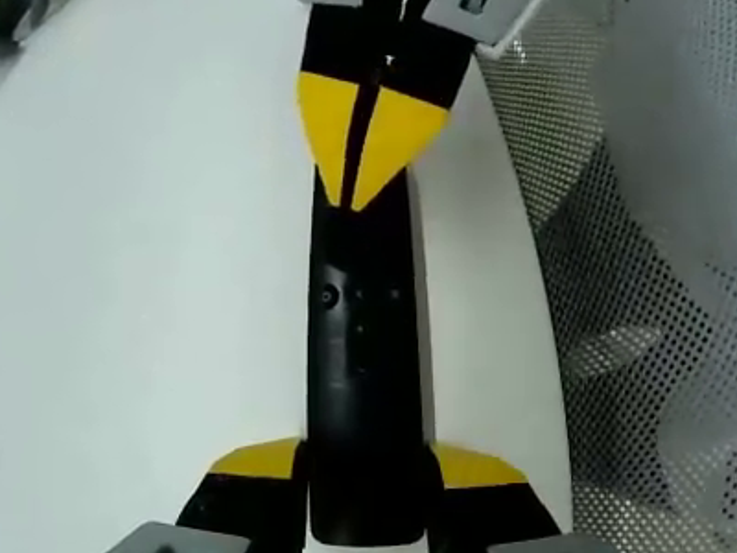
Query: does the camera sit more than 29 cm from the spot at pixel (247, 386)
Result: No.
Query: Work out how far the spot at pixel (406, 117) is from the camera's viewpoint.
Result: About 10.8 cm.
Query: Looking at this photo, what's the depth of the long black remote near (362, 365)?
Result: About 12.3 cm.
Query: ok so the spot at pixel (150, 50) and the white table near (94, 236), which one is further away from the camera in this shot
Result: The spot at pixel (150, 50).
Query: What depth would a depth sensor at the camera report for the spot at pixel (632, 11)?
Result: About 14.1 cm.
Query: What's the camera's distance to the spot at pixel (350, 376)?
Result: About 12.2 cm.
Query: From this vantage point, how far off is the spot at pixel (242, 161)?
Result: About 17.4 cm.
